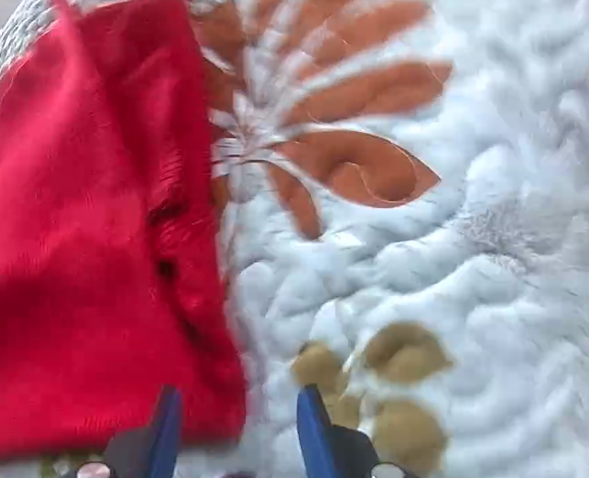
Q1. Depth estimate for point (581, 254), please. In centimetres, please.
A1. 10.3 centimetres

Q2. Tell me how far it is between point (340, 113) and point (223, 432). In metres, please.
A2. 0.131 metres

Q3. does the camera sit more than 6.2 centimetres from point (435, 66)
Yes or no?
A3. Yes

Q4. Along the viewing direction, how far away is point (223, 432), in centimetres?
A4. 14.5 centimetres

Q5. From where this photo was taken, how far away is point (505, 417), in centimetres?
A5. 10.8 centimetres

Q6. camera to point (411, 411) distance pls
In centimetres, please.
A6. 12.2 centimetres

